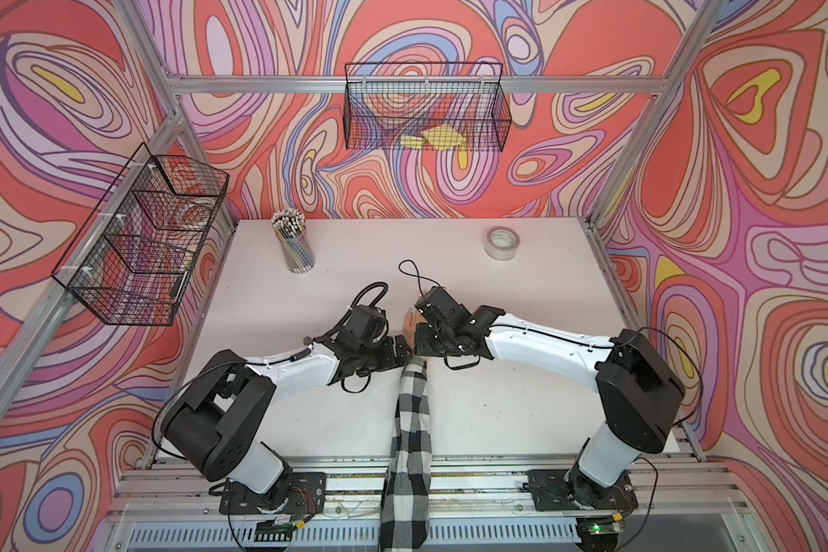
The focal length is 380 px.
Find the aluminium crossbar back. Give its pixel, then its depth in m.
(175, 84), 0.895 m
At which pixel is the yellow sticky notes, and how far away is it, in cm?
(444, 137), 93.1 cm
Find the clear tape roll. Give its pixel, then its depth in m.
(502, 243), 1.162 m
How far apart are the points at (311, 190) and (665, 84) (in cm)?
96.6
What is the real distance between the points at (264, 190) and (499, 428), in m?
0.928
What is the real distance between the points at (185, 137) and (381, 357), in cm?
76.1
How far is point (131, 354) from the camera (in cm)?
81.2
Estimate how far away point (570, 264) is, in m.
1.132
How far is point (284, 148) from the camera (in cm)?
106.8
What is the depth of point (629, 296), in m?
1.098
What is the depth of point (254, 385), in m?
0.461
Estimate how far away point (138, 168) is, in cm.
79.8
